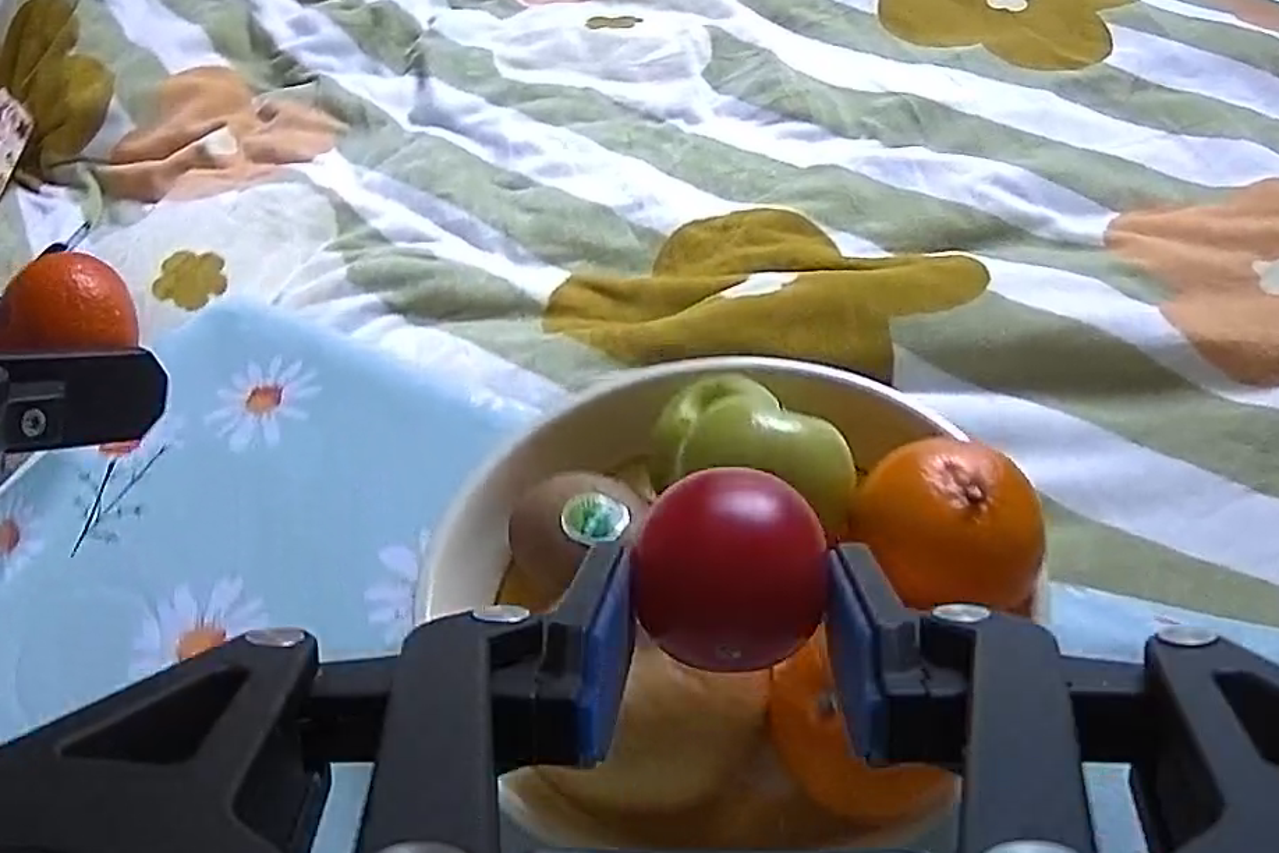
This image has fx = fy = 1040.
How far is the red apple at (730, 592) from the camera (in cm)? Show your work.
Real span: about 2.8 cm
Opposite edges: (730, 469), (730, 672)
Span in the image = 672 - 469 = 203 px
Depth = focal length * real span / span in the image = 1040 * 2.8 / 203 = 14.3 cm
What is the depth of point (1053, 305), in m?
0.69
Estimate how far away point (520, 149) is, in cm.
93.1
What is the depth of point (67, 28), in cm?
97.7
